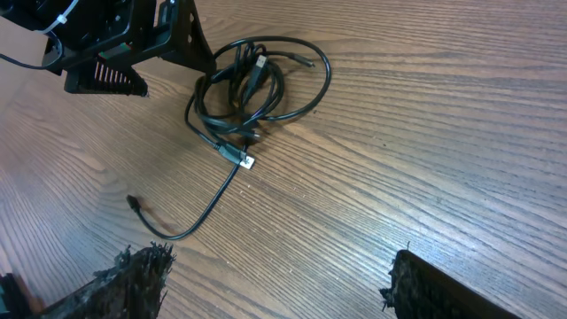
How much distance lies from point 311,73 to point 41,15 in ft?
0.789

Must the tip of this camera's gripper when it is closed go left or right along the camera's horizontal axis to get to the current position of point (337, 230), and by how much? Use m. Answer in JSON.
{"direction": "right", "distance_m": 0.051}

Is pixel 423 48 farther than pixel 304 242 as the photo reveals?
Yes

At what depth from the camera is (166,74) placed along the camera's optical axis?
45.0 centimetres

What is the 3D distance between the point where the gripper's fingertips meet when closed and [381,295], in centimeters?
16.8

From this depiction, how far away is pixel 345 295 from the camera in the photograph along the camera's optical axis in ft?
0.768

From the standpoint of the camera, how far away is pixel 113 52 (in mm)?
214

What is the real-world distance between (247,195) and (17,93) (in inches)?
28.24

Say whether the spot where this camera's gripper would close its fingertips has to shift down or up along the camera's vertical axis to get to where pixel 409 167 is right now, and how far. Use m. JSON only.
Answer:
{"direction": "up", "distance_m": 0.027}

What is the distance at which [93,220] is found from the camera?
0.396 m

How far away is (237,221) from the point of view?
30.1cm

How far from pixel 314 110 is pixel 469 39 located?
16.0 centimetres

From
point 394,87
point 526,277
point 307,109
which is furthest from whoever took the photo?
point 307,109

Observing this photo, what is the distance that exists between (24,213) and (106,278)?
1.843ft

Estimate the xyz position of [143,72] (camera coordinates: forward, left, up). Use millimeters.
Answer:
(480, 232, 144)

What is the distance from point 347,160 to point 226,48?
0.230 meters

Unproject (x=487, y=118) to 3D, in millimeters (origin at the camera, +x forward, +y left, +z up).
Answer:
(238, -173, 33)

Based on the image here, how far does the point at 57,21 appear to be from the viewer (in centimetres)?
19.2

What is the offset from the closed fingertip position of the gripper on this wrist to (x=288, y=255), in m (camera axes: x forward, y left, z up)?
(0.170, -0.007, -0.055)

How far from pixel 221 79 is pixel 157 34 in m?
0.157

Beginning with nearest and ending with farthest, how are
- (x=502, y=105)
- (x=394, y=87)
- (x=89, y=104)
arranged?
(x=502, y=105)
(x=394, y=87)
(x=89, y=104)

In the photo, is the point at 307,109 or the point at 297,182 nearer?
the point at 297,182

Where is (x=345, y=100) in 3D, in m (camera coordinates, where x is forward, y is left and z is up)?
(0.299, -0.068, 0.060)

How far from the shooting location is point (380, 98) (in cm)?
28.4

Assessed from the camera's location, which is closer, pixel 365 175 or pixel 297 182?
pixel 365 175

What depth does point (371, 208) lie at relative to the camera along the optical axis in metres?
0.250

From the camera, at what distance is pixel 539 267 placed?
192 millimetres
